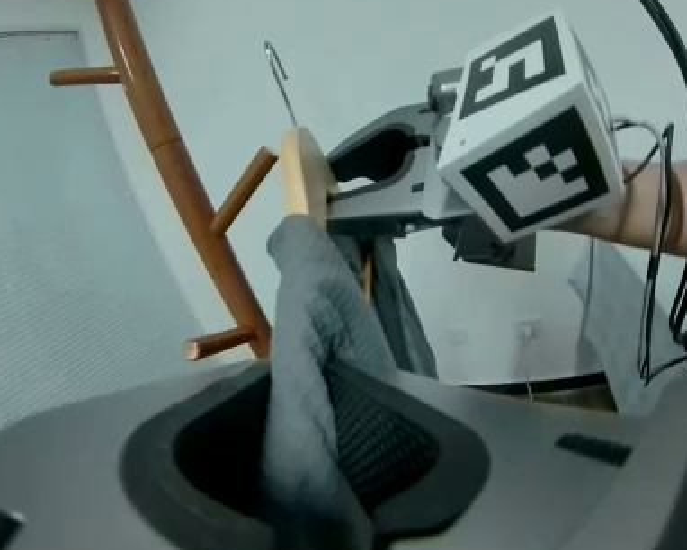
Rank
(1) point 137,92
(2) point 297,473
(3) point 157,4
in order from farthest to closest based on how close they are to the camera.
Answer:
(3) point 157,4 > (1) point 137,92 > (2) point 297,473

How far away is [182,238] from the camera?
0.89 metres

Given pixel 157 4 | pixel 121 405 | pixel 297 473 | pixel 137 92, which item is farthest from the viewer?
pixel 157 4

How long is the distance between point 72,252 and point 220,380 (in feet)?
3.04

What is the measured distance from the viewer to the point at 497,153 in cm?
8.0

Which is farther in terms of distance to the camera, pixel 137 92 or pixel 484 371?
pixel 484 371

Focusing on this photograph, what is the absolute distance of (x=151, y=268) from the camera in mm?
819

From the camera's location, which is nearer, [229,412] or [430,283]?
[229,412]

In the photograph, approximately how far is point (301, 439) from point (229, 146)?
2.810 feet

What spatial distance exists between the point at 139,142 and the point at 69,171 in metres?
0.28

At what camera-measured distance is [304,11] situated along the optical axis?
1.638ft

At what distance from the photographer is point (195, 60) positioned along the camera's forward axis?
605 mm

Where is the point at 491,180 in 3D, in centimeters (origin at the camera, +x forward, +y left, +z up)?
(9.1, -5.5, 3.2)

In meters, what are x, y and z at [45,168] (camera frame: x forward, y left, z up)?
(0.486, 0.904, 0.296)

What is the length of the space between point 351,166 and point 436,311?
2.453 feet

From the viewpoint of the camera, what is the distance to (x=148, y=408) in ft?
0.20

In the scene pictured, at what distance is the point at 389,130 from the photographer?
0.546 feet

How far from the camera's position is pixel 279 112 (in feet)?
2.15

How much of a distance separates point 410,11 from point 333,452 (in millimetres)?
797

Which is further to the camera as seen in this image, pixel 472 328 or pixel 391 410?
pixel 472 328

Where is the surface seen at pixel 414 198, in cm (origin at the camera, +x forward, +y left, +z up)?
(13.8, -3.8, 3.9)

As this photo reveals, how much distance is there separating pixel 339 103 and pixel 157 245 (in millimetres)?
800

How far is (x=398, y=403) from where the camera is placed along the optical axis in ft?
0.26
